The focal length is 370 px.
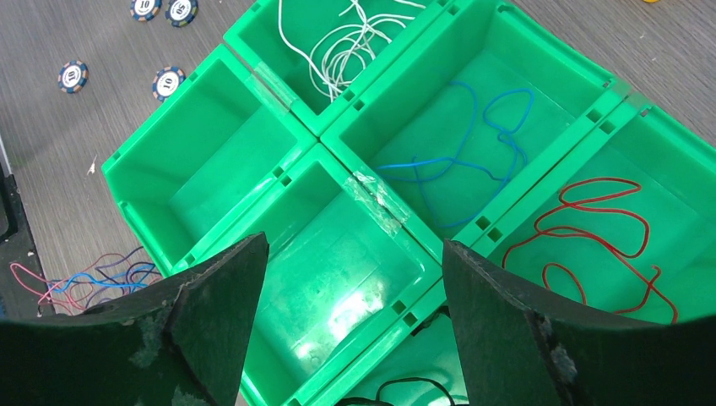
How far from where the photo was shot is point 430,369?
28.0 centimetres

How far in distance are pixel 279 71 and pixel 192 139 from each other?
0.101 metres

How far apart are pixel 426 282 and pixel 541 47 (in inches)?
7.33

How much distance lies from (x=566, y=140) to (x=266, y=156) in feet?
0.813

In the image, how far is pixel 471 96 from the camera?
1.007 ft

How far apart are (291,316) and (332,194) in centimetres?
11.1

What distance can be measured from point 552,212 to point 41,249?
0.511 meters

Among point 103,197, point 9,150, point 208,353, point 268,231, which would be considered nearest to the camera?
point 208,353

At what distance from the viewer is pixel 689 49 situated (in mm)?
276

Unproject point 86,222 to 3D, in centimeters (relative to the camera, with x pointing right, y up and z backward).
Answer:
(-29.3, -1.9, -38.8)

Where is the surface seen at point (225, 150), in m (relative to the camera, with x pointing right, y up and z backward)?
(-0.132, 0.053, -0.356)

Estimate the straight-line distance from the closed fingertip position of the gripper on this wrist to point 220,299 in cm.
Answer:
6.0

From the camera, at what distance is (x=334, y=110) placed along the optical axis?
249 mm

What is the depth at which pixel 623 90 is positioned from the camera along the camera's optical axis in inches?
8.30

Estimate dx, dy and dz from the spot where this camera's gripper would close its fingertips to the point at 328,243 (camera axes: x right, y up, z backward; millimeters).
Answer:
(-24, -17, -167)

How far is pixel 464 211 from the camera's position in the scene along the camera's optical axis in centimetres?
29.5

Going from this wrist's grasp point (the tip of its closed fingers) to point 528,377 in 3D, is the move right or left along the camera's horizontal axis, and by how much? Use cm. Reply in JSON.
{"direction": "right", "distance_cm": 3.8}

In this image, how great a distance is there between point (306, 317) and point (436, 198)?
149 mm

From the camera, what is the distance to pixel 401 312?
0.719 feet

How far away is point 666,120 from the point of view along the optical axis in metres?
0.237

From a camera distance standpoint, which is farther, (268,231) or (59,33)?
(59,33)

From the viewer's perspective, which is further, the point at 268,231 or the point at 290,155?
the point at 268,231

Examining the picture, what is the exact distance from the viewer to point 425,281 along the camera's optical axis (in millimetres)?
219

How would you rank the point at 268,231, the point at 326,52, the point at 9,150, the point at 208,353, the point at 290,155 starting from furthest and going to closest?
the point at 9,150, the point at 326,52, the point at 268,231, the point at 290,155, the point at 208,353

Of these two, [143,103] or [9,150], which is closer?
[143,103]

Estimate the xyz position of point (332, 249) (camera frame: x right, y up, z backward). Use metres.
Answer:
(-0.024, -0.039, -0.314)

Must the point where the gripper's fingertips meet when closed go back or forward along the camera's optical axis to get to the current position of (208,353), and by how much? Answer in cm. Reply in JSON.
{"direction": "back", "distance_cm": 5.5}
